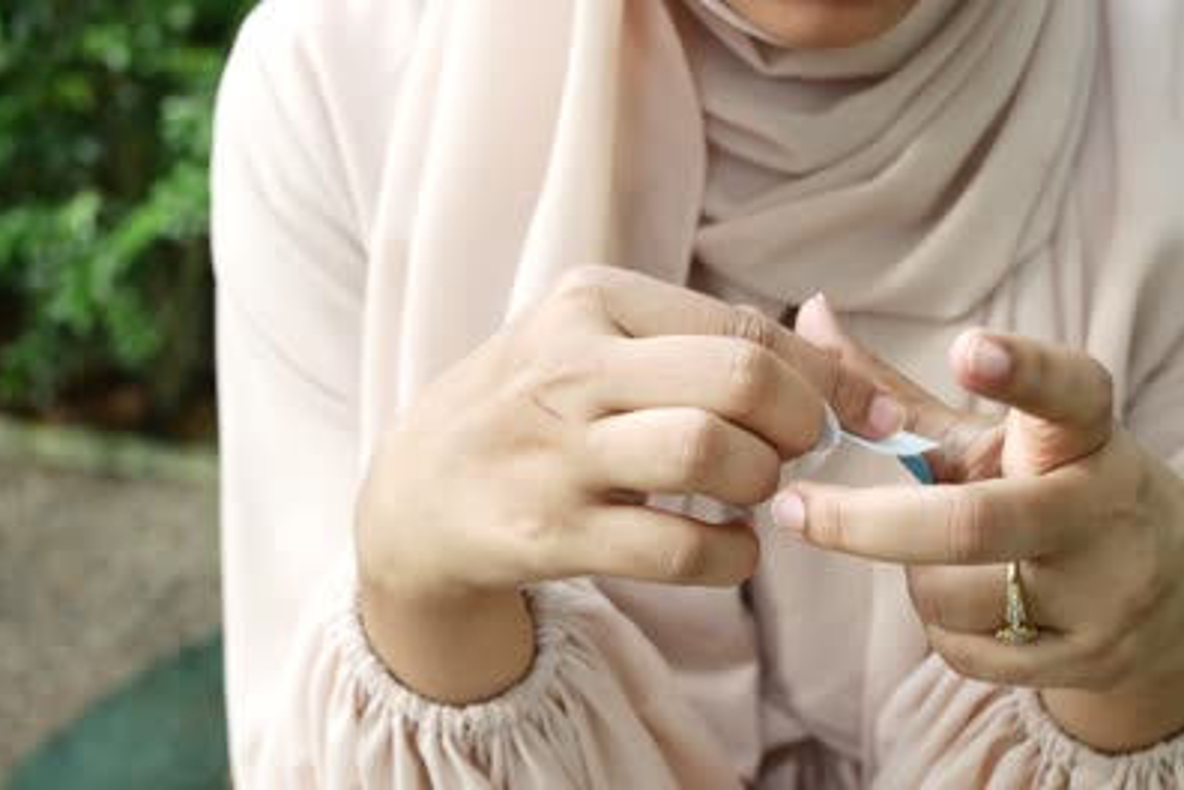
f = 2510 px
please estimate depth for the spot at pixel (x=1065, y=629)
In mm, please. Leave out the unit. 549
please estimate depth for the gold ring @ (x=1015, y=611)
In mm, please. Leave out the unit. 545
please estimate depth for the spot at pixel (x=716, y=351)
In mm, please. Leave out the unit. 509
